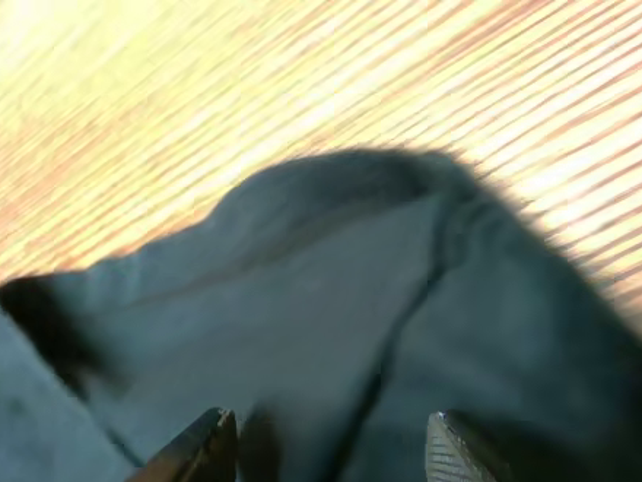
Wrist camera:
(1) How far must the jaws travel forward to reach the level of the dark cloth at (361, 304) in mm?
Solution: around 28 mm
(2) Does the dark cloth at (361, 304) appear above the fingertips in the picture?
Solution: yes
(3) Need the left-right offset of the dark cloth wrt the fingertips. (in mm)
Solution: 7 mm right
